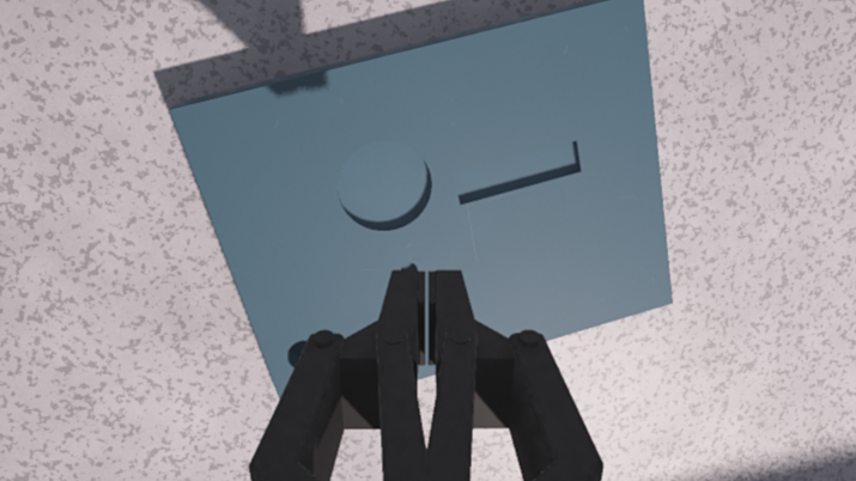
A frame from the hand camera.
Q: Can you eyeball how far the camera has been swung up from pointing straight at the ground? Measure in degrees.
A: 25
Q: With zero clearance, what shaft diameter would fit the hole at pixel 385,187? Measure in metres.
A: 0.035
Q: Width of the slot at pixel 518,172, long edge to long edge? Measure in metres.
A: 0.013
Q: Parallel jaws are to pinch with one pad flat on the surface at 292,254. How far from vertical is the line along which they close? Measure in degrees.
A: 0
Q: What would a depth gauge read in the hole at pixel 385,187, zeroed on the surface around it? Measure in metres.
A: 0.003
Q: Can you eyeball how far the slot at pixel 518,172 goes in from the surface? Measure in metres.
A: 0.003
